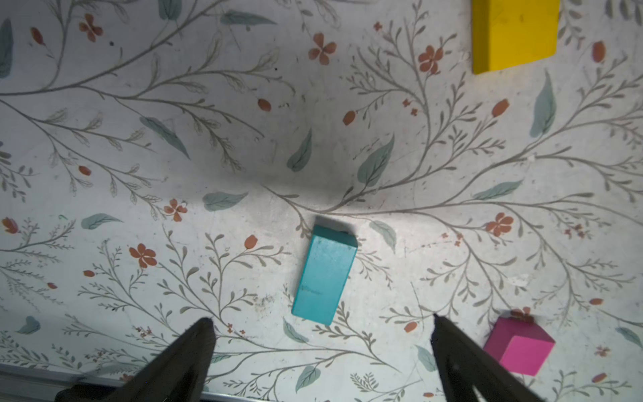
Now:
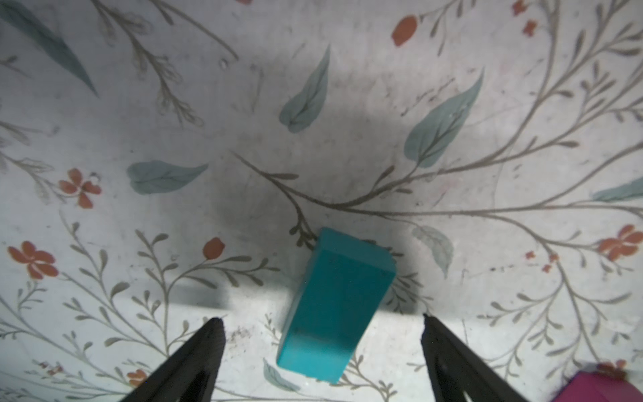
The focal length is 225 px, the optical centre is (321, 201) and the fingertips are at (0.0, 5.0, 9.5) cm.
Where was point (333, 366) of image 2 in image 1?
[327, 313]
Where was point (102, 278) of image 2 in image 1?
[182, 265]
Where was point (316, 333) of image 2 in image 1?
[314, 289]
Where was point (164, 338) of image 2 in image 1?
[218, 305]
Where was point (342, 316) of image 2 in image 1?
[329, 277]
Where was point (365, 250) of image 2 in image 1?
[341, 237]
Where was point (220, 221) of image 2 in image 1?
[255, 225]
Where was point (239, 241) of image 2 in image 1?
[266, 236]
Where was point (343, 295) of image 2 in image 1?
[328, 263]
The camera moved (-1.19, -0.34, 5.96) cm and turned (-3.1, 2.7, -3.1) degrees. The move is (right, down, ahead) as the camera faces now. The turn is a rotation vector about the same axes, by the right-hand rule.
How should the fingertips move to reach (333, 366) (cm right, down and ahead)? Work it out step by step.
Match in image 1: (327, 313)
Lens distortion: small
Corrected for the turn = (327, 313) rotated by (3.1, -2.7, 3.1) degrees = (311, 298)
Disparity in y = 298 − 366 = -68 px
Pixels from centre = 298 − 201 = 97 px
Depth = (focal length × move down − pixels from centre × move ahead) ÷ disparity = (225 × (-0.34) − 97 × 5.96) ÷ (-68) = (-76.5 − 578.12) ÷ (-68) = -654.62 ÷ (-68) = 9.6 cm
Right of the camera ≈ 0.5 cm
Down from the camera ≈ 6.6 cm
From the fingertips = (right, down, depth) − fingertips = (0.5, 6.6, 9.6) − (0.0, 5.0, 9.5) = (0.5, 1.6, 0.1) cm
Between the fingers? maybe
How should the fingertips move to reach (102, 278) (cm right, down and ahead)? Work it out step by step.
Match in image 1: (182, 265)
Lens distortion: small
Corrected for the turn = (182, 265) rotated by (3.1, -2.7, 3.1) degrees = (166, 246)
Disparity in x = 166 − 102 = 64 px
Pixels from centre = 166 − 321 = -155 px
Depth = (focal length × move right − pixels from centre × move ahead) ÷ disparity = (225 × (-1.19) − (-155) × 5.96) ÷ 64 = (-267.75 − (-923.8)) ÷ 64 = 656.05 ÷ 64 = 10.3 cm
Right of the camera ≈ -10.1 cm
Down from the camera ≈ 3.3 cm
From the fingertips = (right, down, depth) − fingertips = (-10.1, 3.3, 10.3) − (0.0, 5.0, 9.5) = (-10.1, -1.7, 0.8) cm
Between the fingers? no
